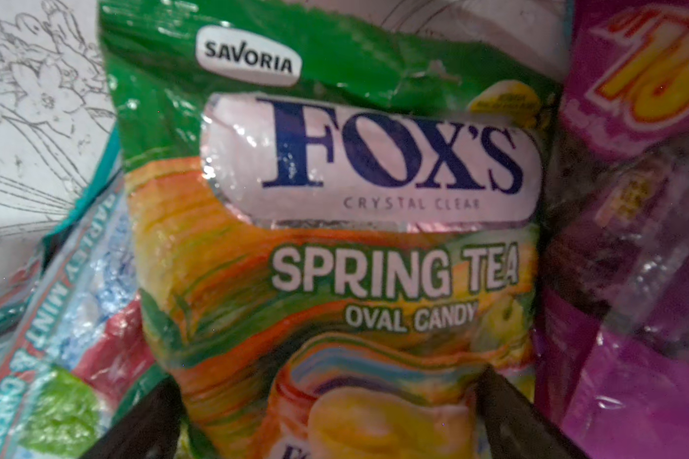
EE vertical move in image to aim at the purple grape bag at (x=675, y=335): Up.
gripper lateral delta to the purple grape bag: Right: 84 mm.
camera-to-purple grape bag distance: 81 mm.
